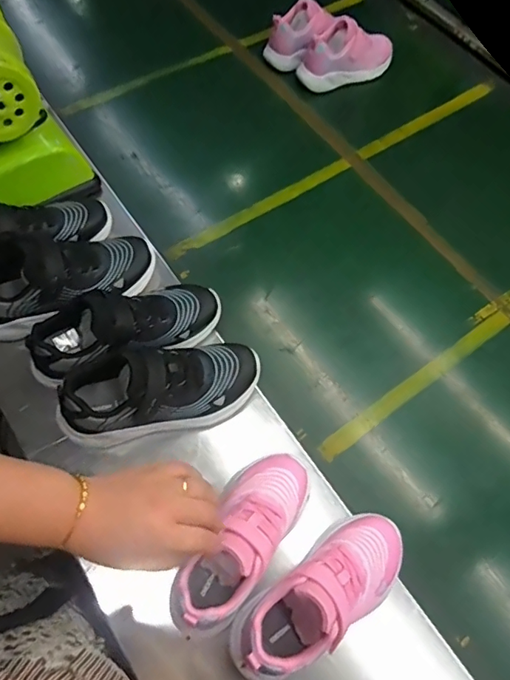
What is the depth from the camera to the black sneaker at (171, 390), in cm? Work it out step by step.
Opposite edges: (56, 409), (261, 369)
Actual span parallel to the image plane ≈ 23.0 cm
Span in pixels = √((261 − 56)² + (409 − 369)²) = 209 px
Focal length ≈ 490 px
Depth = focal length × actual span ÷ span in pixels = 490 × 23.0 ÷ 209 = 53.9 cm
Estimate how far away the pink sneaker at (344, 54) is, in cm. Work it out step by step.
Opposite edges: (354, 19), (315, 93)
Actual span parallel to the image plane ≈ 15.1 cm
Span in pixels = √((354 − 315)² + (93 − 19)²) = 84 px
Depth = focal length × actual span ÷ span in pixels = 490 × 15.1 ÷ 84 = 88.1 cm
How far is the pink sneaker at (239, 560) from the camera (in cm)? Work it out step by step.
Opposite edges: (292, 456), (181, 631)
Actual span parallel to the image plane ≈ 20.4 cm
Span in pixels = √((292 − 181)² + (631 − 456)²) = 207 px
Depth = focal length × actual span ÷ span in pixels = 490 × 20.4 ÷ 207 = 48.3 cm
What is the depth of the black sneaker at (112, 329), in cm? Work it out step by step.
Opposite edges: (28, 351), (218, 295)
Actual span parallel to the image plane ≈ 23.7 cm
Span in pixels = √((218 − 28)² + (351 − 295)²) = 198 px
Depth = focal length × actual span ÷ span in pixels = 490 × 23.7 ÷ 198 = 58.7 cm
